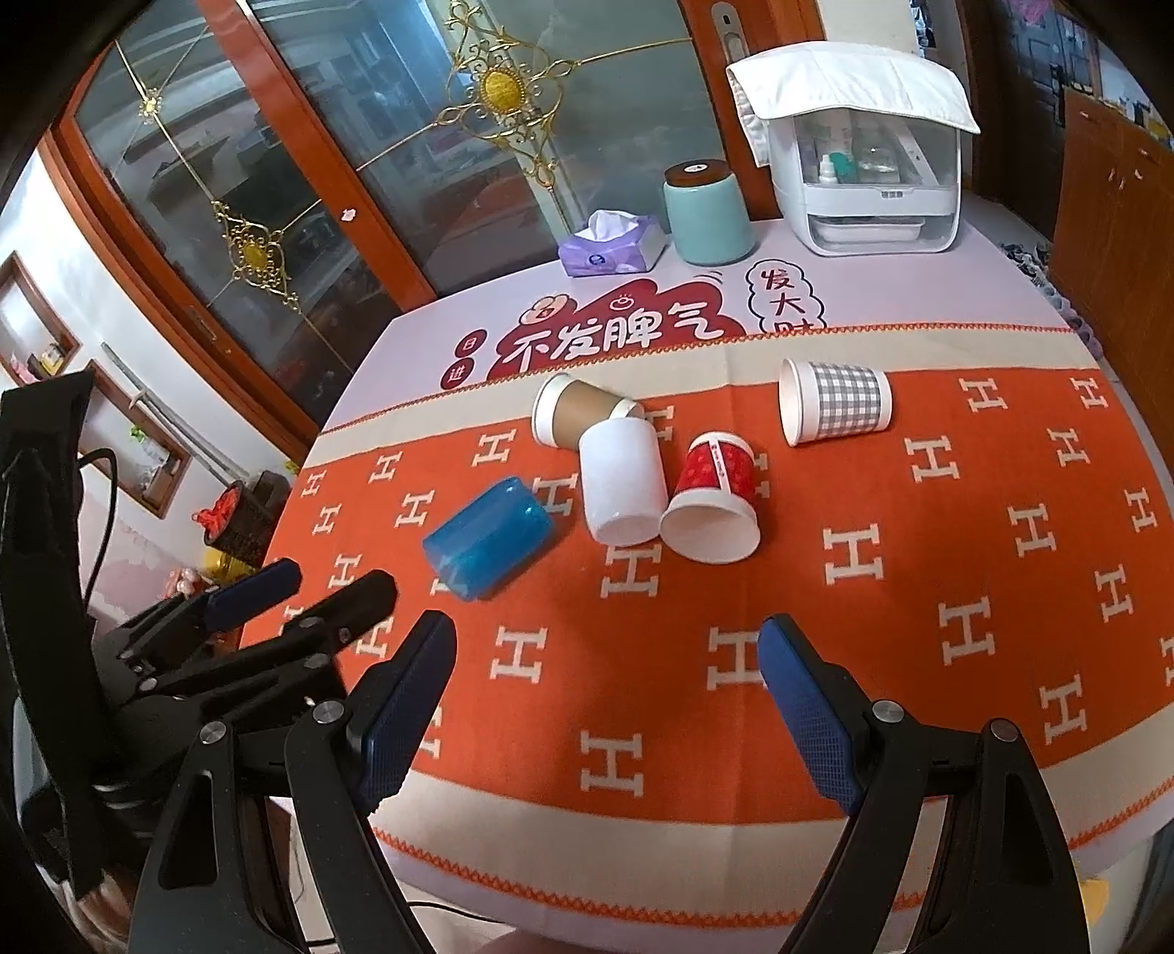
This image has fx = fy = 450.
[request] If a cloth were dragged sideways across the view toward the left, which would be the final one it met, the teal canister or the translucent blue cup?
[reply] the translucent blue cup
[request] Reading the scene left to right like a line of text, which comes first, the translucent blue cup or the teal canister?
[reply] the translucent blue cup
[request] Relative to the purple tissue pack, does the translucent blue cup belong to the background or the foreground of the shot?
[reply] the foreground
[request] Would the purple tissue pack lead if the purple tissue pack and the translucent blue cup got reeled in toward the camera together?
[reply] no
